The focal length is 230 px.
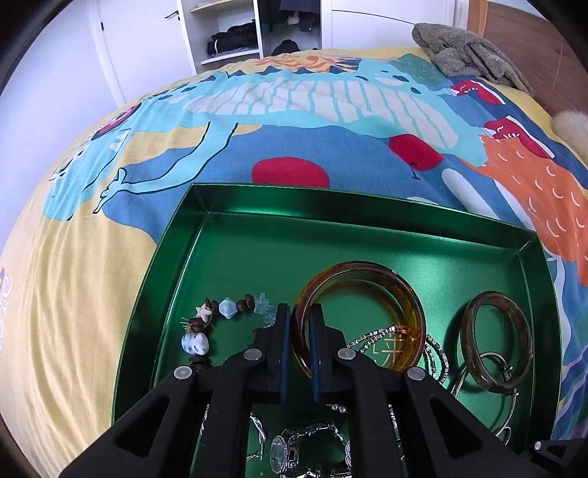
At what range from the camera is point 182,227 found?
5.56 inches

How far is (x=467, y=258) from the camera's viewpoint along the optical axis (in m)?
0.141

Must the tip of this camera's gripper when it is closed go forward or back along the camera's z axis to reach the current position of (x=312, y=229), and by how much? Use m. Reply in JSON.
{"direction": "forward", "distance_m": 0.028}

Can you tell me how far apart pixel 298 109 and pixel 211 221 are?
0.193 meters

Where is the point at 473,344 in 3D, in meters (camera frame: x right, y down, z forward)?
(0.103, 0.056, 0.096)

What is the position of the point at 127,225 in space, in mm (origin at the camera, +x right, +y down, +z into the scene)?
(-164, -24, 170)

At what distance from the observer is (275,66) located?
43.8 cm

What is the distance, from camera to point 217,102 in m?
0.306

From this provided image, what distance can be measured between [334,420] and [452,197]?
0.643 feet

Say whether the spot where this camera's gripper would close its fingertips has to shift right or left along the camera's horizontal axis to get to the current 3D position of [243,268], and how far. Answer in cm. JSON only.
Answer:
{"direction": "left", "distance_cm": 3.7}

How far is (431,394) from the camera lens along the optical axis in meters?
0.053

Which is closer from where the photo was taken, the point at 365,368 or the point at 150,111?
the point at 365,368

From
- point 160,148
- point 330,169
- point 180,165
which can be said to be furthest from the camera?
point 160,148

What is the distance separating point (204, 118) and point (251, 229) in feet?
0.769

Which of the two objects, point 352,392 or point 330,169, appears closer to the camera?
point 352,392

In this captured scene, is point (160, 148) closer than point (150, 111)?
Yes

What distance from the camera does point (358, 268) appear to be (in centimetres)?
12.5

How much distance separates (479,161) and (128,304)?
0.383m

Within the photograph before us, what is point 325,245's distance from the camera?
0.153m

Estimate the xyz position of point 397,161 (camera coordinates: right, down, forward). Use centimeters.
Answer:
(9.2, -8.4, 18.6)

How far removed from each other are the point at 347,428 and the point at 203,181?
0.222 meters

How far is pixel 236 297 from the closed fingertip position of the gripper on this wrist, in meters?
0.040

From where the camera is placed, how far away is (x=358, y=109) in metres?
0.240

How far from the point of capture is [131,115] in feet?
1.247

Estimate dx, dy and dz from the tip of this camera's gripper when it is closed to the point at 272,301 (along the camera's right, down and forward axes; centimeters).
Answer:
(-1.6, -0.4, 0.5)

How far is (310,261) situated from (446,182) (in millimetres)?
147

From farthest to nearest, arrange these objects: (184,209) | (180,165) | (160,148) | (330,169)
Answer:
(160,148) > (180,165) > (330,169) > (184,209)
